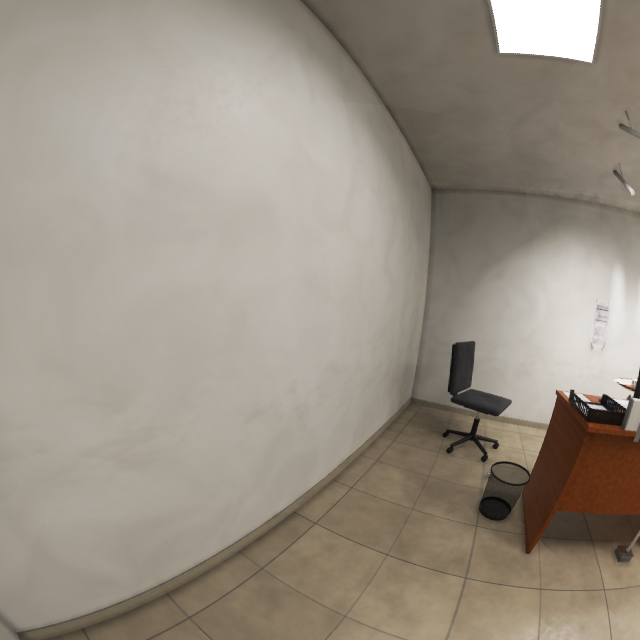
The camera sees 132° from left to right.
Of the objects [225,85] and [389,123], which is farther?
[389,123]

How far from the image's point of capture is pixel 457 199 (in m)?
2.757

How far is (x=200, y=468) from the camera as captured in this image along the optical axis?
2.428 feet

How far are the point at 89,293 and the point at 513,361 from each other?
10.865ft

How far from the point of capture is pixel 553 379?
219.3 cm

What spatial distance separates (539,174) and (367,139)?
193.7 cm

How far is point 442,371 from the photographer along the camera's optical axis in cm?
291.5

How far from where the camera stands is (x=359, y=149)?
4.349 ft

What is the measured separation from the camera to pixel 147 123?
1.503 ft

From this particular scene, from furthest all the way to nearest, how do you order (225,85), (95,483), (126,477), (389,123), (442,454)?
(442,454), (389,123), (225,85), (126,477), (95,483)

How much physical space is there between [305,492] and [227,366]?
972 millimetres

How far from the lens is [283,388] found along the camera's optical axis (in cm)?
105.8

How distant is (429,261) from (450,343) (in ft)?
3.170

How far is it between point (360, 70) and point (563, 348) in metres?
3.124

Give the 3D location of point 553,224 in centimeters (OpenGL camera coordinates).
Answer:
(255.1, 104.3, -214.7)

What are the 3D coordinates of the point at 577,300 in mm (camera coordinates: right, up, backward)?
(2730, 207, -2040)

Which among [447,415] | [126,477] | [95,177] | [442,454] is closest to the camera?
[95,177]

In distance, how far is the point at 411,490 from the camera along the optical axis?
1455mm

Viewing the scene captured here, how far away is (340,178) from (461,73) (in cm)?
112.2

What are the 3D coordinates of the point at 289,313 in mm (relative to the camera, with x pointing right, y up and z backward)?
(-114, 24, -1033)

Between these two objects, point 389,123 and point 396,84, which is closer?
point 396,84

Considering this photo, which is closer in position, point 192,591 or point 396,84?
point 192,591

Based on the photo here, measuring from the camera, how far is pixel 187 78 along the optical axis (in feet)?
1.618
